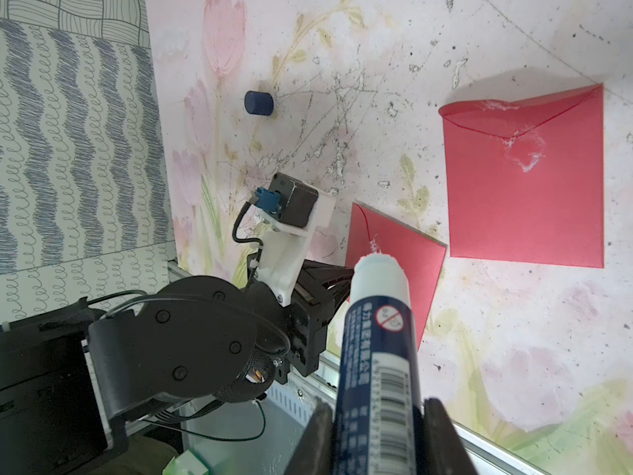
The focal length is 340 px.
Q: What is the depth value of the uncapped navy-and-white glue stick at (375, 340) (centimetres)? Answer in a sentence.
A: The z-distance from the camera to the uncapped navy-and-white glue stick at (375, 340) is 10 centimetres.
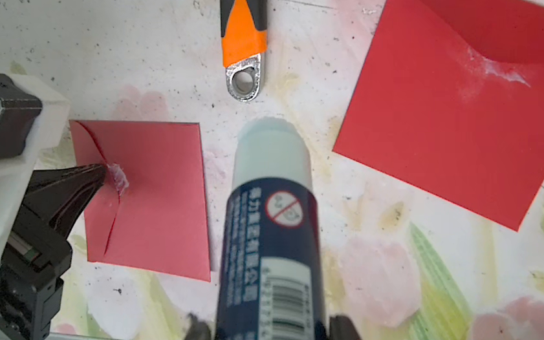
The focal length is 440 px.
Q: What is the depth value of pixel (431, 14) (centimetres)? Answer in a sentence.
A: The z-distance from the camera to pixel (431, 14) is 22 centimetres.
